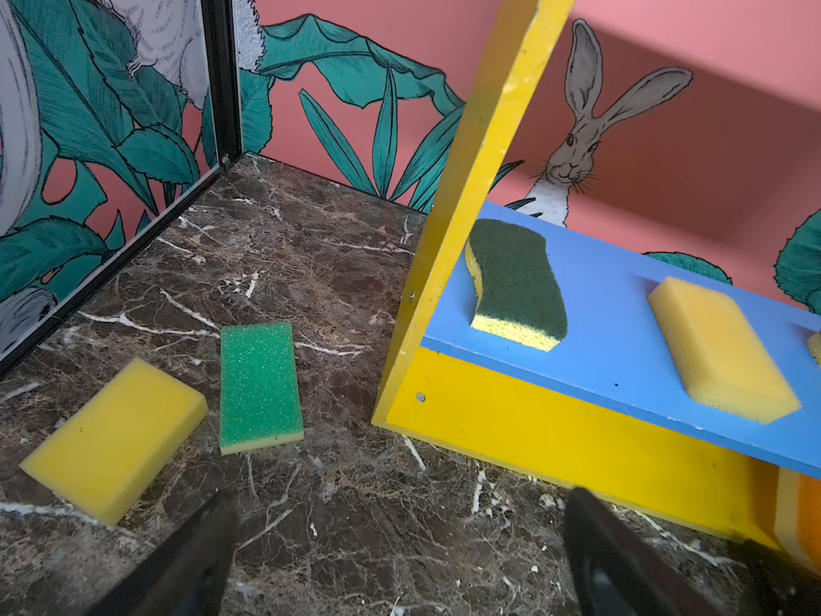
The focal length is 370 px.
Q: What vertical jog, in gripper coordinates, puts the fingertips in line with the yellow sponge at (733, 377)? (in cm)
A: 8.5 cm down
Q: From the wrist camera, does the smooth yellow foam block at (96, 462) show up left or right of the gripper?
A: left
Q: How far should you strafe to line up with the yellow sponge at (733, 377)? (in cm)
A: 25.1 cm to the right
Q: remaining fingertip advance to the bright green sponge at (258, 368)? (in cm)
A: about 22.9 cm
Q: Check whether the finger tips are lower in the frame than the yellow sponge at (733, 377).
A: yes
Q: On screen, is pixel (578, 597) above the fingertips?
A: no
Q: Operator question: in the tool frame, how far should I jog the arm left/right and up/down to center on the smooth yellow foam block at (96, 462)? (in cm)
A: 21.4 cm to the left, 13.3 cm down
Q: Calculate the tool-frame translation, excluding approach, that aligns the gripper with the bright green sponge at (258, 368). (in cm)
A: 12.8 cm to the left, 12.9 cm down
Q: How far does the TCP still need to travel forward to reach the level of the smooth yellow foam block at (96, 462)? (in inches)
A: about 5.1 in
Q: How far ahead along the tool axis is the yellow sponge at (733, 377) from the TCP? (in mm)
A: about 155 mm
